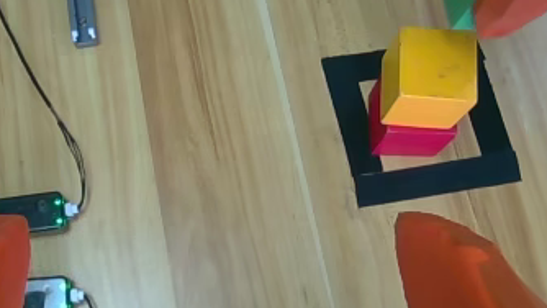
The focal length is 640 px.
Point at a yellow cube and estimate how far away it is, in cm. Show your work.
Pixel: (429, 64)
Edges: (427, 126), (432, 30)
Span in pixels = √((432 − 427)² + (126 − 30)²) = 96 px
Real span ≈ 5.1 cm
Depth = focal length × real span ÷ span in pixels = 640 × 5.1 ÷ 96 = 34.0 cm
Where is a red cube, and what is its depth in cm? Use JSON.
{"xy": [390, 141], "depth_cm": 37.8}
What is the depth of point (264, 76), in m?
0.42
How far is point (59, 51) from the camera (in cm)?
42.7
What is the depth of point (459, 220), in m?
0.39
